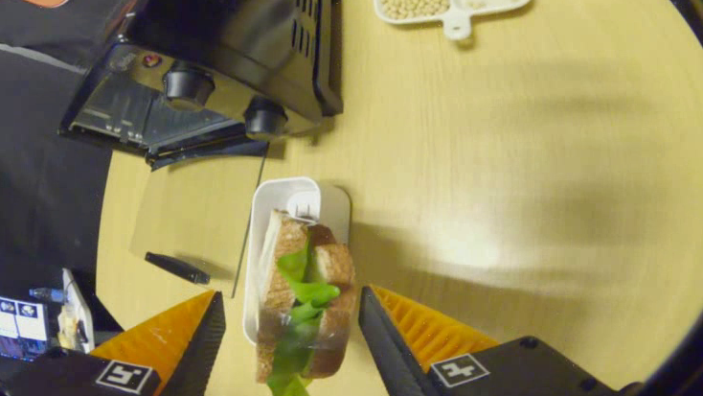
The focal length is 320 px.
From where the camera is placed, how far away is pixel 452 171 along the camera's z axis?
209 mm

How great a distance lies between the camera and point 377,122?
248mm

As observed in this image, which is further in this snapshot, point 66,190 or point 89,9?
point 66,190

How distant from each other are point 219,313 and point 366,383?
0.500 ft

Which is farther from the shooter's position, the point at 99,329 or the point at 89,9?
the point at 99,329

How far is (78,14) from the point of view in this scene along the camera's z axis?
1.252ft

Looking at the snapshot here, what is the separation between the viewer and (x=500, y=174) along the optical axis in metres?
0.191

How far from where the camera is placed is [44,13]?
318 mm

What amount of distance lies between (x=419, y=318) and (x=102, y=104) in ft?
1.616

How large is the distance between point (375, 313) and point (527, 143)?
15.4cm

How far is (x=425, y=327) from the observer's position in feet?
0.354

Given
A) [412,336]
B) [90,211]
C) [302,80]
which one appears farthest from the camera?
[90,211]

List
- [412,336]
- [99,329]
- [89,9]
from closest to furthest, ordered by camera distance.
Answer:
[412,336] < [89,9] < [99,329]

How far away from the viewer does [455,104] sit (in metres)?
0.214

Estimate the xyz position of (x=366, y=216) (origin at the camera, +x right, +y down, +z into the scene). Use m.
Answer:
(0.012, 0.016, 0.241)

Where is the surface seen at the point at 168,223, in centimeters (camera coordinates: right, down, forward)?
(-27.5, 5.1, 41.2)

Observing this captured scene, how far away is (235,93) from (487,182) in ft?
0.603

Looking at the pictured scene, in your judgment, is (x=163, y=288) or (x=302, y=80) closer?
(x=302, y=80)

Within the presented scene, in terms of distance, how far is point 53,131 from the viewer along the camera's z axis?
75.1 cm

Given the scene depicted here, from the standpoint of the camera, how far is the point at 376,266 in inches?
8.95

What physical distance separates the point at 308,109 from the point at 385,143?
0.221 ft

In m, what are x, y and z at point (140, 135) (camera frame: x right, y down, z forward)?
(-0.337, -0.111, 0.405)

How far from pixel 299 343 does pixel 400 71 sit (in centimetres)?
23.7
